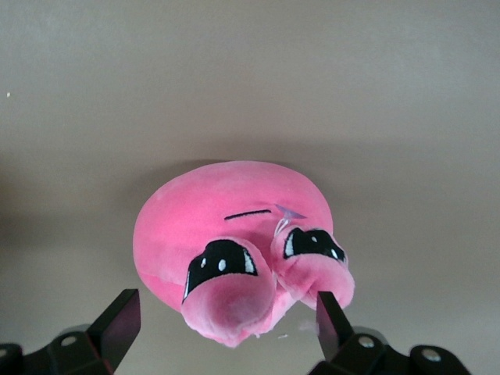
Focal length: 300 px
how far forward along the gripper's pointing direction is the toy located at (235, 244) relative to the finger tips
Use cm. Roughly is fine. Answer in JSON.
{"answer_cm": 2}

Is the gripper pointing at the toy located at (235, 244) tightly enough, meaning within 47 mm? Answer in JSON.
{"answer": true}

